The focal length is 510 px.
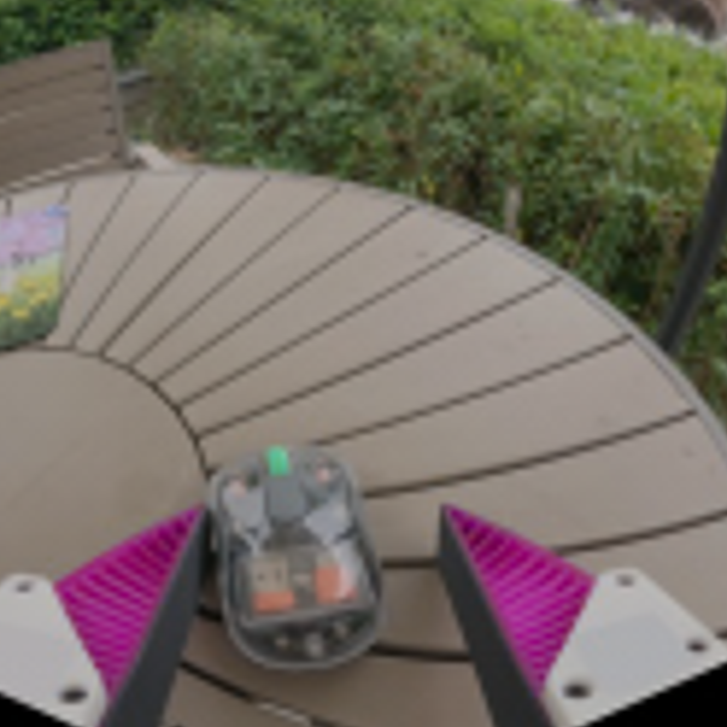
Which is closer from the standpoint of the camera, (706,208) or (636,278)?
(706,208)

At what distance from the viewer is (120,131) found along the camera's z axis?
875mm

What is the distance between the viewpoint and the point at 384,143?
181.2cm

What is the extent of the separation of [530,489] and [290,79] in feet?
7.802

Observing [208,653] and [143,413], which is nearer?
[208,653]

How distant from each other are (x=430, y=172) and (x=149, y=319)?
1.578 meters

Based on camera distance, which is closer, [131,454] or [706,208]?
[131,454]

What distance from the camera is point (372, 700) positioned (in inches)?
6.39

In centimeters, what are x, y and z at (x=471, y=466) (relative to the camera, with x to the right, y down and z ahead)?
(5.4, 5.1, 24.7)

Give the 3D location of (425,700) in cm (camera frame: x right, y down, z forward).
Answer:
(2.5, 12.9, 16.3)

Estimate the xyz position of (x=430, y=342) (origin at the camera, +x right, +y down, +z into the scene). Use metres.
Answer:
(0.041, -0.012, 0.312)

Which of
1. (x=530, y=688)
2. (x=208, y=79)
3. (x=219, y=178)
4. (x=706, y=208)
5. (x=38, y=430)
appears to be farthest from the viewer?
(x=208, y=79)

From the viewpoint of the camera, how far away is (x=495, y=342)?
0.316 meters

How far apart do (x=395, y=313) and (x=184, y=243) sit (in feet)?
0.594

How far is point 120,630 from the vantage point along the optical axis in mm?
90

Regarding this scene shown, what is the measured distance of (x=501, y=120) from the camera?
1.585 meters

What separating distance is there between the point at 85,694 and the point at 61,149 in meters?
1.041

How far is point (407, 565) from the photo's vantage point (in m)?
0.207

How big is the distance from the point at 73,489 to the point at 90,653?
16.5 cm

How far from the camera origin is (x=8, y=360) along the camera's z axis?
0.898 ft

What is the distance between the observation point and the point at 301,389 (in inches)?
10.95

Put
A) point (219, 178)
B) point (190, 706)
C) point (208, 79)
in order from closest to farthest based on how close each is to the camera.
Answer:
point (190, 706) → point (219, 178) → point (208, 79)

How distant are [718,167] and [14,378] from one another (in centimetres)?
79.4
